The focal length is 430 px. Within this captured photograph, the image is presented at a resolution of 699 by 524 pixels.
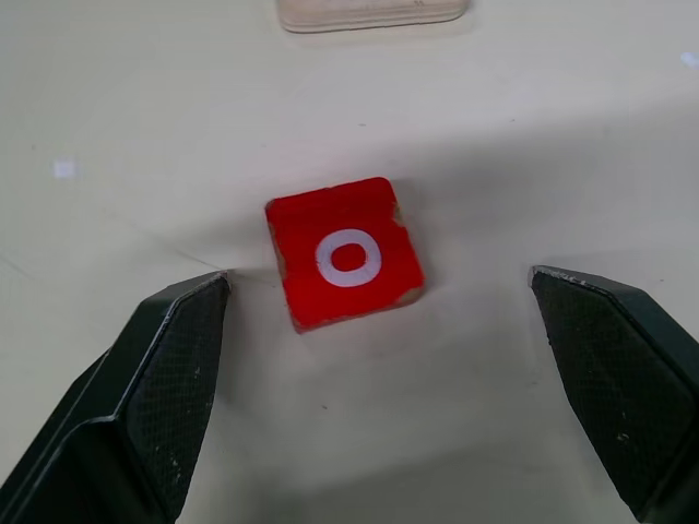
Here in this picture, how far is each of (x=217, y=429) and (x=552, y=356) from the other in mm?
77

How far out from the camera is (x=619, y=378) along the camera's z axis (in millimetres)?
70

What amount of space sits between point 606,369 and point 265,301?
7.0 cm

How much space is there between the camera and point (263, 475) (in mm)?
89

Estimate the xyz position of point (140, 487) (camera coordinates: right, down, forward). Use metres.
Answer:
(-0.029, 0.032, 0.061)

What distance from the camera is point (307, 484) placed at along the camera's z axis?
89 millimetres

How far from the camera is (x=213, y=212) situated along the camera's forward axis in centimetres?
10.8

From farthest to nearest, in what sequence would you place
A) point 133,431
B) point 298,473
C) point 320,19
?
point 320,19 > point 298,473 > point 133,431

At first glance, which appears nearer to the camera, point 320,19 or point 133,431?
point 133,431

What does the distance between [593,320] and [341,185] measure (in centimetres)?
6.2

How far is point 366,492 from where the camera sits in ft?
0.29

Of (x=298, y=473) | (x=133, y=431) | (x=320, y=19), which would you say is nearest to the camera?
(x=133, y=431)

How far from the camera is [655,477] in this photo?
2.47 inches

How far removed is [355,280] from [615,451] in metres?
0.06

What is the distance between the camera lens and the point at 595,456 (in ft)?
0.28

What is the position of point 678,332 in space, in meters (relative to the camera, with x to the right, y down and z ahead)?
(0.051, 0.011, 0.065)

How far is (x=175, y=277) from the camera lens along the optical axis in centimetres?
10.3

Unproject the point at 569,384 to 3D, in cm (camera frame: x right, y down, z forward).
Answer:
(4.5, 2.5, 8.5)

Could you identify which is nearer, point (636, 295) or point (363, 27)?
point (636, 295)

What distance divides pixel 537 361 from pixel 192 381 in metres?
0.08

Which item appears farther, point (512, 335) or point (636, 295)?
point (512, 335)

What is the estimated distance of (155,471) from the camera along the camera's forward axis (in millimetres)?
62
